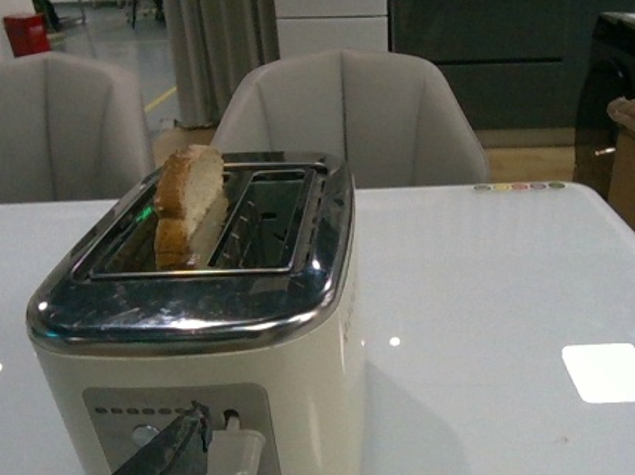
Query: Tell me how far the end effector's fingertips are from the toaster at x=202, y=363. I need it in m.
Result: 0.174 m away.
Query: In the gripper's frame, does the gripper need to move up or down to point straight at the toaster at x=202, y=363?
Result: Shift down.
